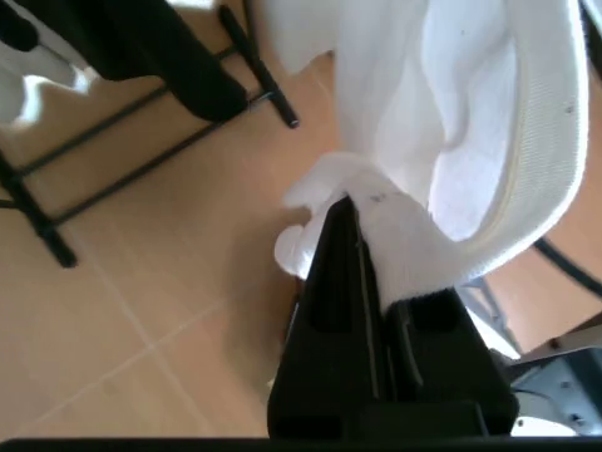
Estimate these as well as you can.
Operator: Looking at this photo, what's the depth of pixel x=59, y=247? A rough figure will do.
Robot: Estimated at 4 feet.
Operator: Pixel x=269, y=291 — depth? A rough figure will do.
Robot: 4 feet or so.
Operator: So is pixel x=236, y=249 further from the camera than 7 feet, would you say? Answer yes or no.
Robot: no
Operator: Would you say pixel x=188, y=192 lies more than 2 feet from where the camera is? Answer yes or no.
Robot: yes
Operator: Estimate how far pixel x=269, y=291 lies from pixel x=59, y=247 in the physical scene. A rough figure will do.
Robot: Close to 2 feet.
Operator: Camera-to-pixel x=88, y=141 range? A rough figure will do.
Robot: I'd estimate 4 feet.
